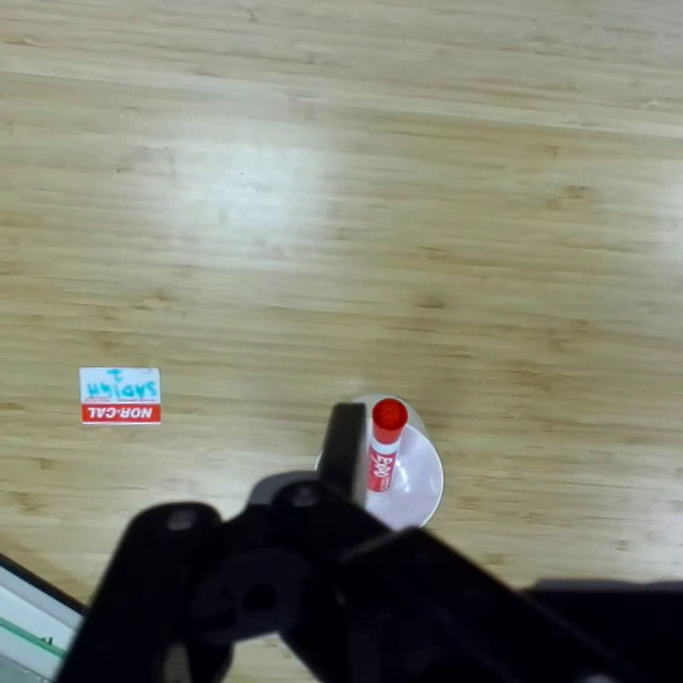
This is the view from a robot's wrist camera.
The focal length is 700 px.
How much is the distance from the red marker near column 389, row 415 to the red-and-white label near column 119, row 390? Report lengths in cm. Leave out the unit.
Answer:
21.3
How wide should I open the fingers to get around the red-and-white label near column 119, row 390? Report lengths in cm. Leave out the unit.
Answer:
5.0
farther from camera: the red marker near column 389, row 415 or the red-and-white label near column 119, row 390?
Answer:
red-and-white label
